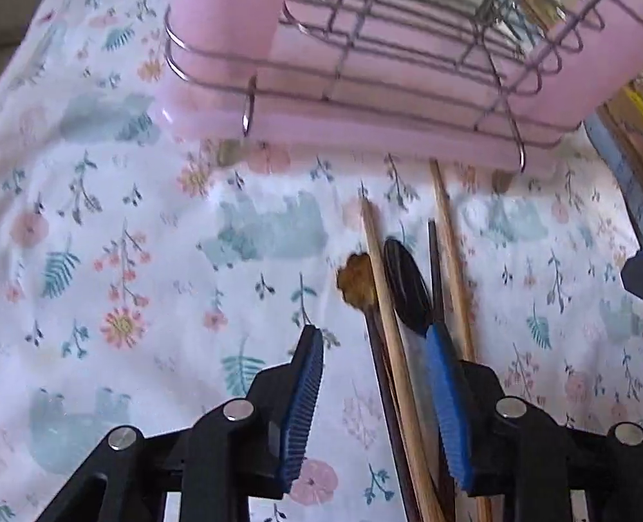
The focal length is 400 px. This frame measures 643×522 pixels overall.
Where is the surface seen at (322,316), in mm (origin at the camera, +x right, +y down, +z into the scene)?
(0, 27, 188)

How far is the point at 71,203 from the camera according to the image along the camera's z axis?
0.172 metres

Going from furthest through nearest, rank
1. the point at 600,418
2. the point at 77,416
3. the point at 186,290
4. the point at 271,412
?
the point at 600,418
the point at 186,290
the point at 77,416
the point at 271,412

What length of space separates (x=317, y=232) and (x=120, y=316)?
0.350 feet

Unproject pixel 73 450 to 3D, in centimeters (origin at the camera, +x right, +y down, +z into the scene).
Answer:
(-10.7, 8.0, 12.9)

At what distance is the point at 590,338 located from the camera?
22.4 centimetres

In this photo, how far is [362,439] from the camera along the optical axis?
0.544 feet

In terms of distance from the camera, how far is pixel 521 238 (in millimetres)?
241

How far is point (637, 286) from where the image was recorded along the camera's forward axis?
0.450ft

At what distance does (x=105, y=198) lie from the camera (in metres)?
0.179

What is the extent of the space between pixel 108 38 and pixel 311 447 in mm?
277

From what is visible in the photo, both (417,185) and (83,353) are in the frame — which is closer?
(83,353)

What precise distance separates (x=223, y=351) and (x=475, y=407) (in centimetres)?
11.9

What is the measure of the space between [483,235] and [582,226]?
0.384 ft

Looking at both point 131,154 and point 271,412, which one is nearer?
point 271,412

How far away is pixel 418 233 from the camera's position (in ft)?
0.722

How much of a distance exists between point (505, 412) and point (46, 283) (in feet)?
0.615

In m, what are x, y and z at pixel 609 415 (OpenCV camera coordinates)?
(0.189, 0.110, 0.201)

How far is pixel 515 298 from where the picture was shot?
8.78 inches

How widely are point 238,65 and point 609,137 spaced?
416 mm

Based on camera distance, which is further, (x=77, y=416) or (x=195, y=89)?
(x=195, y=89)

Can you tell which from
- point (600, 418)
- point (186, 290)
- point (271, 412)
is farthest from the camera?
point (600, 418)

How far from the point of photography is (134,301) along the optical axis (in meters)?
0.166
